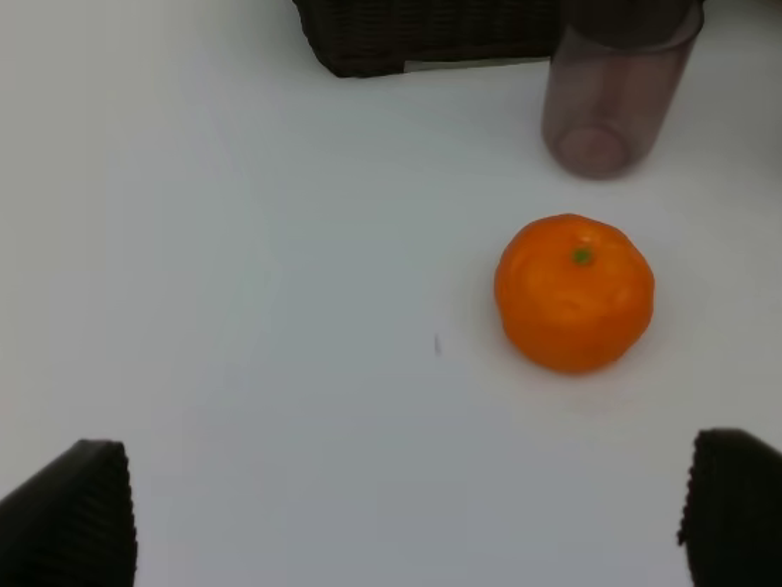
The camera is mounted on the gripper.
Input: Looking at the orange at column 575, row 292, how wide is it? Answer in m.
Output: 0.074 m
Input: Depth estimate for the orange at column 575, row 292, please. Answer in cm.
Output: 39.2 cm
